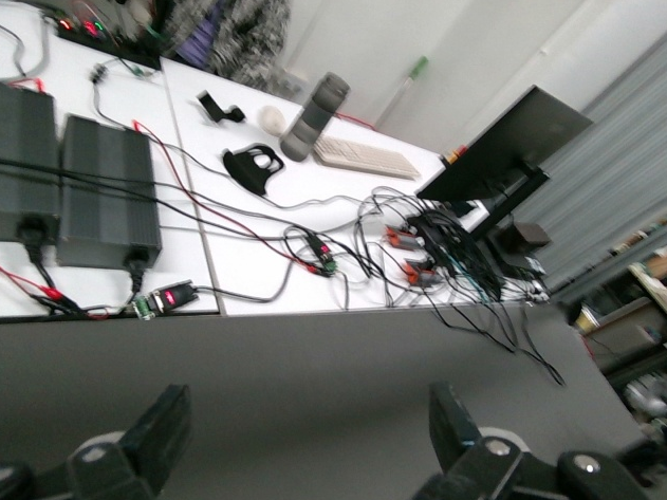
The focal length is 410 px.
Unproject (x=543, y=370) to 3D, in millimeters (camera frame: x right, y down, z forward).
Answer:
(553, 317, 1061)

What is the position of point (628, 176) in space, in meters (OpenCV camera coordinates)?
(1.588, -0.398, 2.174)

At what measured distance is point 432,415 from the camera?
5.70 inches

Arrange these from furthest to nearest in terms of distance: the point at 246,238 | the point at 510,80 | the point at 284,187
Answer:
the point at 510,80, the point at 284,187, the point at 246,238

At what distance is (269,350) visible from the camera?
0.623 meters

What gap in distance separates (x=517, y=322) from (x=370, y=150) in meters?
0.666

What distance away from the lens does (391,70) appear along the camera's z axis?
8.368ft

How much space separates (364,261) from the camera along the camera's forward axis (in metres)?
0.911

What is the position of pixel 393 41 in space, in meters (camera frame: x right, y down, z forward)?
(0.355, -1.225, 2.406)

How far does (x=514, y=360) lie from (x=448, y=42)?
6.985ft

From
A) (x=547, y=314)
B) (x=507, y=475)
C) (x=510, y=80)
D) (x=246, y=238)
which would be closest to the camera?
(x=507, y=475)

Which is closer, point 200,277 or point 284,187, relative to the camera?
point 200,277

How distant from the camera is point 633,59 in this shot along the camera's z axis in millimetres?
2173

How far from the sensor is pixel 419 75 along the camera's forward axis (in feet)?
8.544

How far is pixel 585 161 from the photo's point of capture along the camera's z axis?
234.8 centimetres

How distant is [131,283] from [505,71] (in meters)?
2.233

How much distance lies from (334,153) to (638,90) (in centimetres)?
203.5

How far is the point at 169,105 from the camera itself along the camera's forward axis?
0.875 m

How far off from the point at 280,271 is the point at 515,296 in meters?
0.818

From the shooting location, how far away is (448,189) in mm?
956

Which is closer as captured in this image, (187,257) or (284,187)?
(187,257)

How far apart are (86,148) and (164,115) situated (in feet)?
0.921

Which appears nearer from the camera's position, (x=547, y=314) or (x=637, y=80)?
(x=547, y=314)
